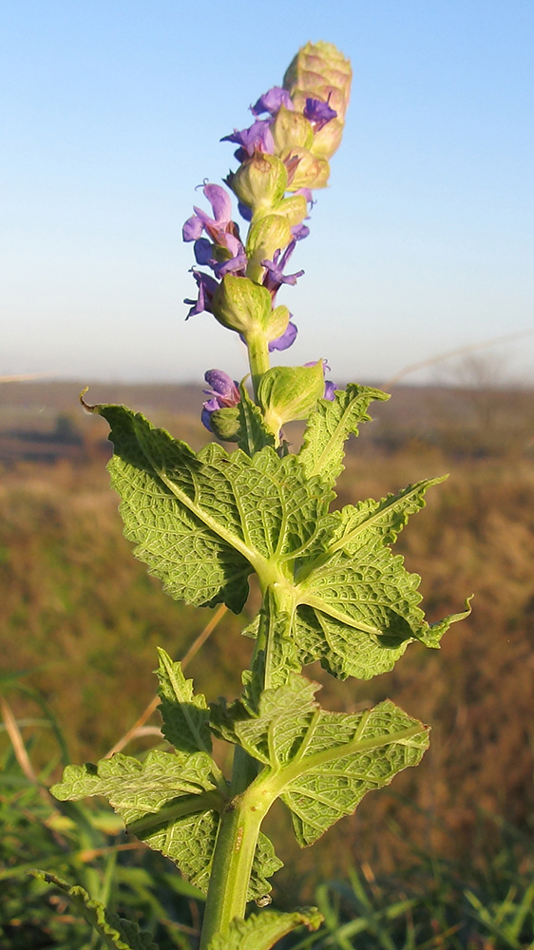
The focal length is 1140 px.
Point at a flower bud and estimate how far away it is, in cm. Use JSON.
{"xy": [323, 86], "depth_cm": 23.1}
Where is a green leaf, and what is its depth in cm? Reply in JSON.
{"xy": [210, 510], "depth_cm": 19.7}
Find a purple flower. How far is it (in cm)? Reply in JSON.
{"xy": [219, 394], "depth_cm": 22.0}
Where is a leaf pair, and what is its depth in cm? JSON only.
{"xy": [276, 534], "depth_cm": 19.8}
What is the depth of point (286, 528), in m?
0.195
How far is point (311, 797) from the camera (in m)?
0.204
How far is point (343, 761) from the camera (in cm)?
20.0
